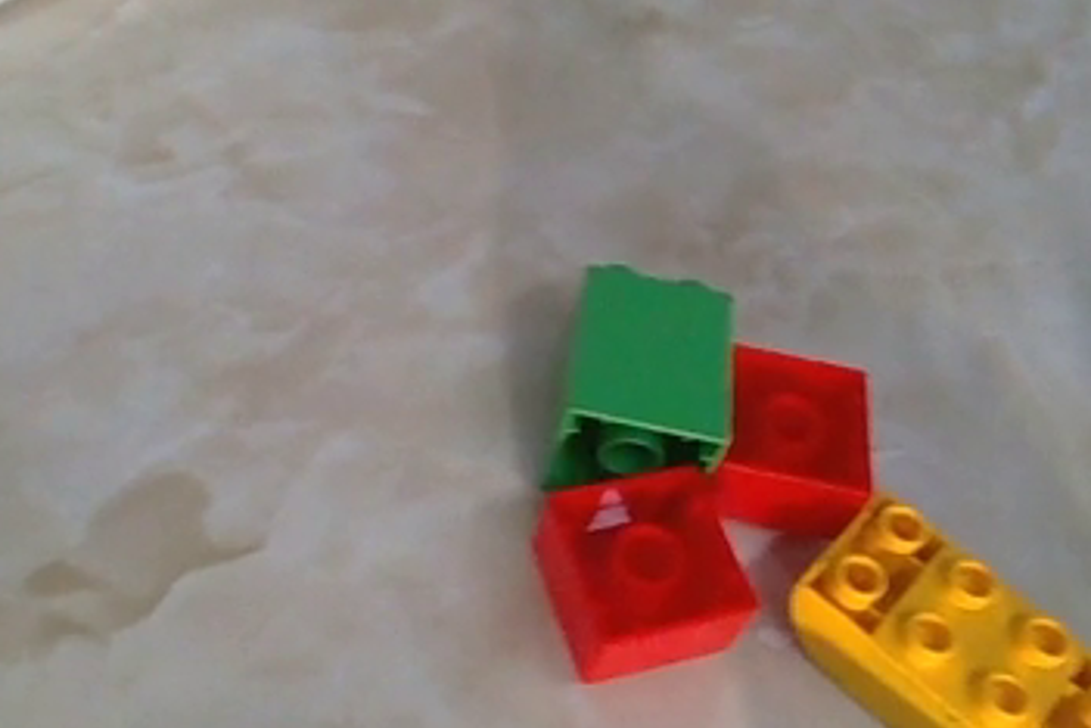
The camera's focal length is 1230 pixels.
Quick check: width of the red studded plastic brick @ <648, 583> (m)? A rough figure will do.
About 0.04 m across.
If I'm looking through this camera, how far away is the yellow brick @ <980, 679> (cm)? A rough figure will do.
Somewhere near 22 cm.
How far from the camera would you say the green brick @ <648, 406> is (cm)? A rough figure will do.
Estimated at 24 cm.
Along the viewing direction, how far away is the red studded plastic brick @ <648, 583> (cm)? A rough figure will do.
Estimated at 22 cm.
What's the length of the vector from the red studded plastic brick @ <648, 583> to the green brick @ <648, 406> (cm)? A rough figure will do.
~3 cm
